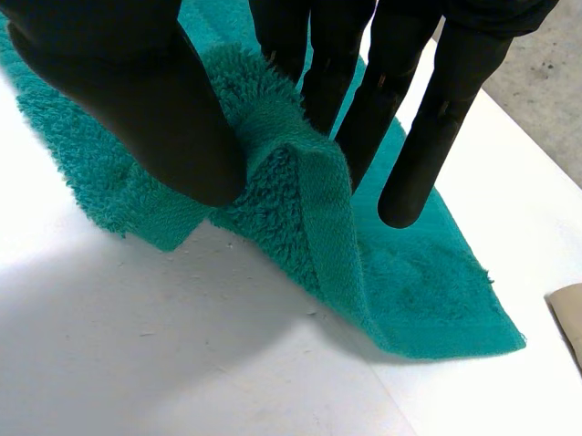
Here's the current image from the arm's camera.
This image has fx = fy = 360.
Given the spot at pixel (88, 386) and the spot at pixel (255, 373), return the one closer to the camera.
the spot at pixel (88, 386)
Where along the depth axis is the spot at pixel (549, 281), counting from the camera? Roughly is fine.
27 centimeters
The spot at pixel (246, 249) and the spot at pixel (240, 410): which is further from the camera?
the spot at pixel (246, 249)
does the spot at pixel (181, 368) sit further than 6 centimeters away from the lens
yes
In this picture, how far from the camera is the spot at pixel (555, 132)? Roughly is fine.
52 centimeters
